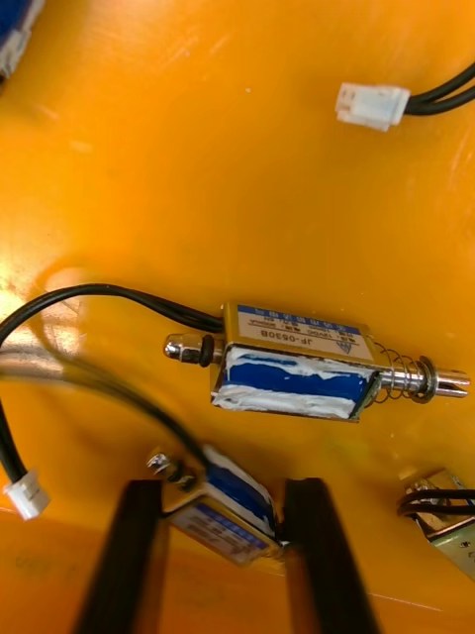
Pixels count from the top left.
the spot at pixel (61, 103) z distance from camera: 2.3in
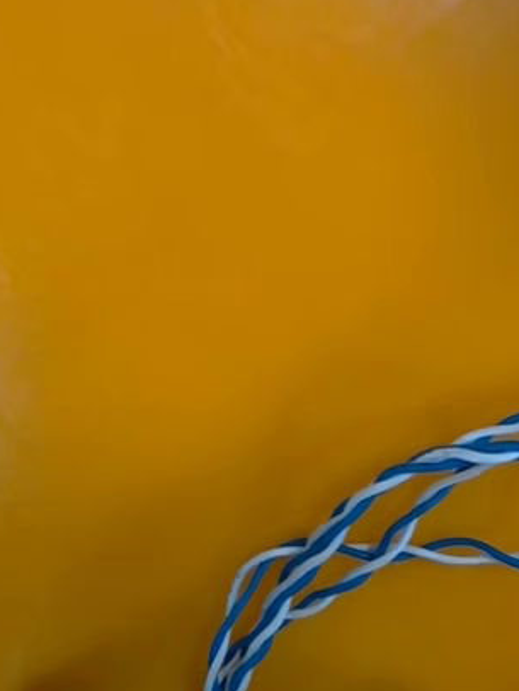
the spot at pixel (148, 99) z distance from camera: 3.2in
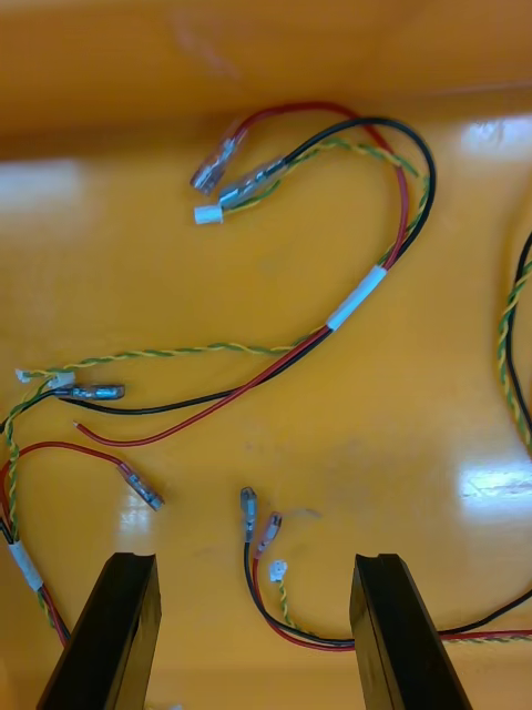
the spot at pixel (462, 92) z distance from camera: 4.7in
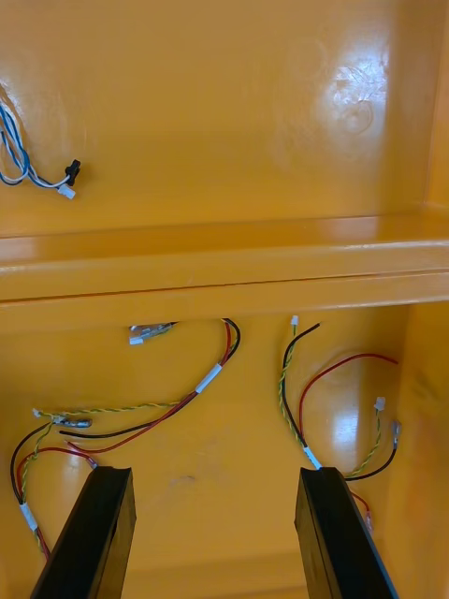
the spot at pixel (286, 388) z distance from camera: 10.0in
